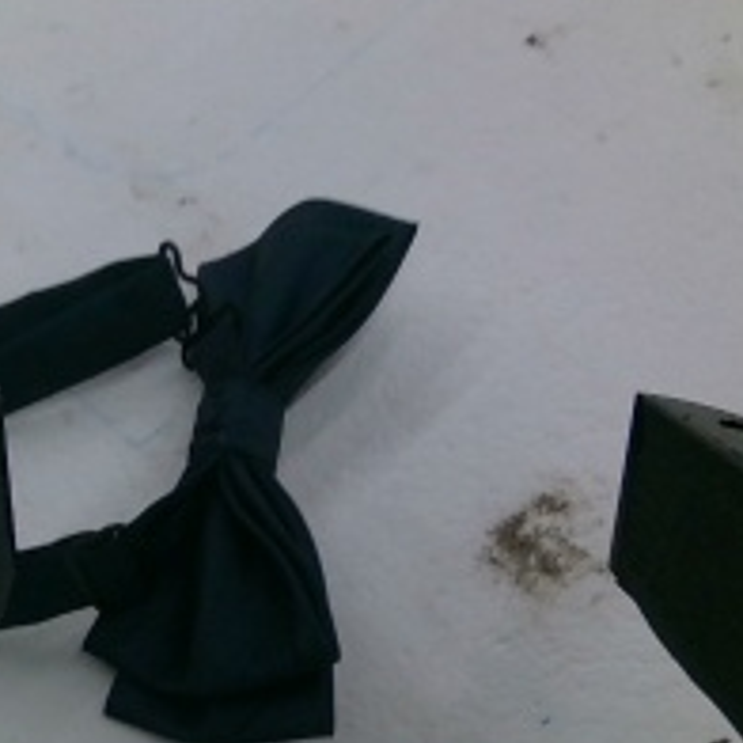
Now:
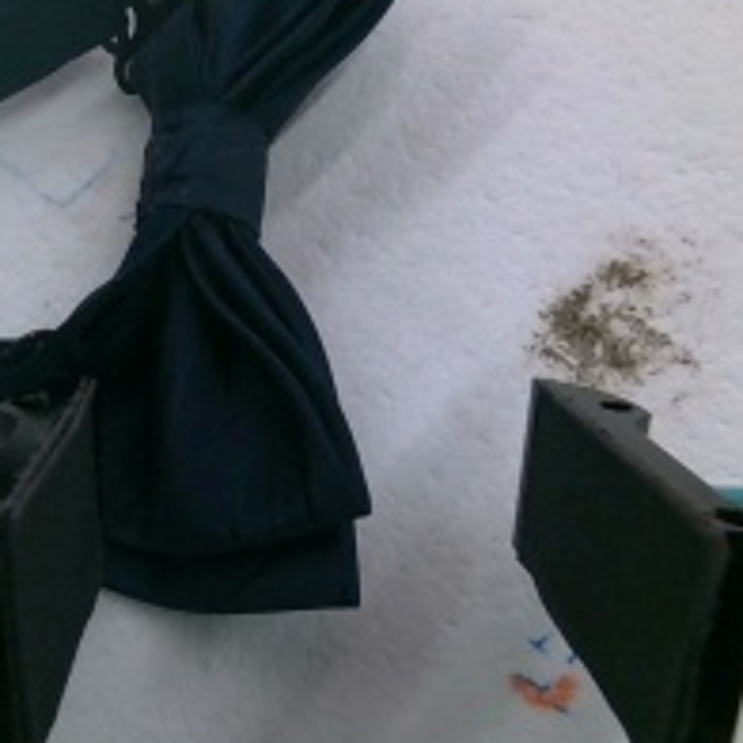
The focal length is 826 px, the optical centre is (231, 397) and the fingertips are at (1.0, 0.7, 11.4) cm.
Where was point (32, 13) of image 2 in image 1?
[127, 318]
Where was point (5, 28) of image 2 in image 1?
[109, 327]
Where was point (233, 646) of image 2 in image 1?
out of view
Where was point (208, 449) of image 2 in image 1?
[228, 618]
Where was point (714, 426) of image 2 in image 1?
[625, 623]
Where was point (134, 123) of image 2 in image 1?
[192, 389]
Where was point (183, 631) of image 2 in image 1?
out of view
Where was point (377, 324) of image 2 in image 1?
[364, 537]
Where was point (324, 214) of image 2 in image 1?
[327, 456]
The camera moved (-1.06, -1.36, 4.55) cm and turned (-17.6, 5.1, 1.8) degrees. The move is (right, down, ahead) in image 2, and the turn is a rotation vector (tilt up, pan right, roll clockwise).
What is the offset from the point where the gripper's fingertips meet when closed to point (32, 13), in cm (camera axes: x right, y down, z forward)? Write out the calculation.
Same point in image 1: (127, 318)
Lens distortion: small, but the parallax is too slight for a reliable depth
Depth by eye: about 12.6 cm
Right of the camera = (x - centre x) * depth / focal length = (32 - 231) * 12.6 / 826 = -3.0 cm
Down from the camera = (y - centre y) * depth / focal length = (13 - 397) * 12.6 / 826 = -5.9 cm
Offset = (right, down, depth) - fingertips = (-3.0, -5.9, 12.6) - (1.0, 0.7, 11.4) = (-4.0, -6.6, 1.2) cm
Between the fingers? no
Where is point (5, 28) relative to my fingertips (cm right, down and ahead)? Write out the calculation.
Same point in image 1: (109, 327)
Lens distortion: small, but the parallax is too slight for a reliable depth
Depth by eye: about 12.7 cm
Right of the camera = (x - centre x) * depth / focal length = (5 - 231) * 12.7 / 826 = -3.5 cm
Down from the camera = (y - centre y) * depth / focal length = (28 - 397) * 12.7 / 826 = -5.7 cm
Offset = (right, down, depth) - fingertips = (-3.5, -5.7, 12.7) - (1.0, 0.7, 11.4) = (-4.5, -6.4, 1.3) cm
Between the fingers? no
